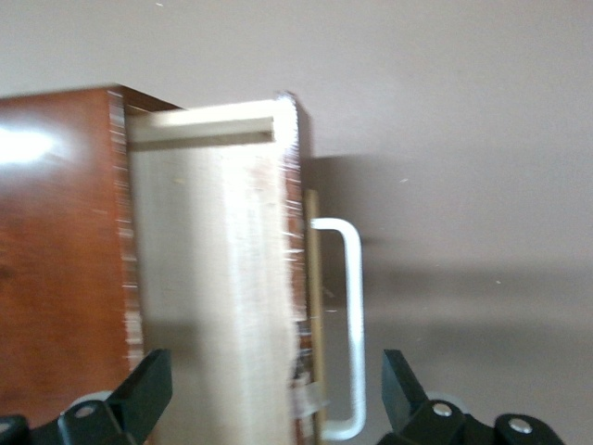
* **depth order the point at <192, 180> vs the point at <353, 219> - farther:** the point at <353, 219>
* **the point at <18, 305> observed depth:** 0.248 metres
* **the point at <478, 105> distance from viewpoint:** 0.356 metres
